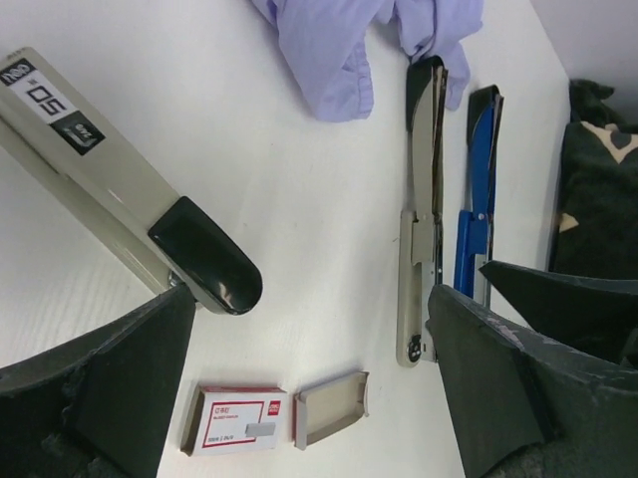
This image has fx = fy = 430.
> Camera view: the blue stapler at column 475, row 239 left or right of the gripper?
right
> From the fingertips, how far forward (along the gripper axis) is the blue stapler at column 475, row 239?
21.7 centimeters
